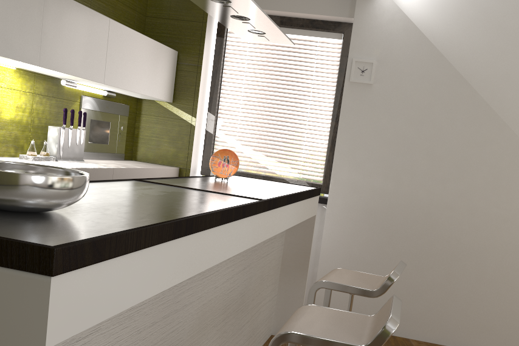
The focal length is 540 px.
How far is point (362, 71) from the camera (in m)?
4.215
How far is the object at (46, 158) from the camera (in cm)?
349.0
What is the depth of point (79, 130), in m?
3.712
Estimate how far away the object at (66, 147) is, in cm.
367.9
